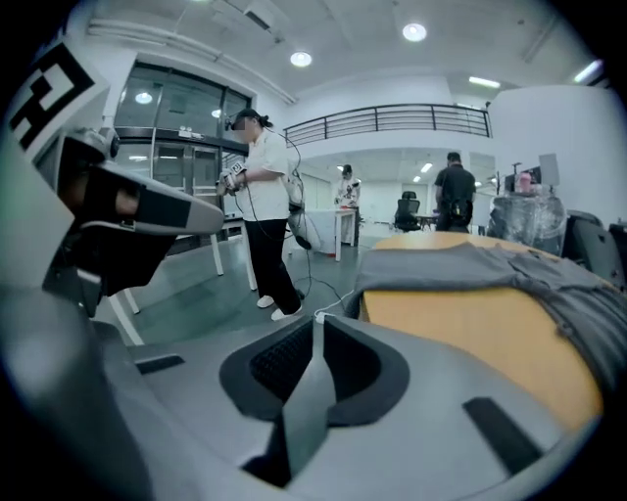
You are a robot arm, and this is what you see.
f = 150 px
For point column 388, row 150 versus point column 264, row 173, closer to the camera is point column 264, row 173.
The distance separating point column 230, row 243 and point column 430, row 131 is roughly 5.73 meters.
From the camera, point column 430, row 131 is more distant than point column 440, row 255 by 2.23 meters.
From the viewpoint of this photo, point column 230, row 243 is 3.52 meters away.
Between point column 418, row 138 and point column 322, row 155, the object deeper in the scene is point column 322, row 155.
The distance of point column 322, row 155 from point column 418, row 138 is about 2.65 meters.
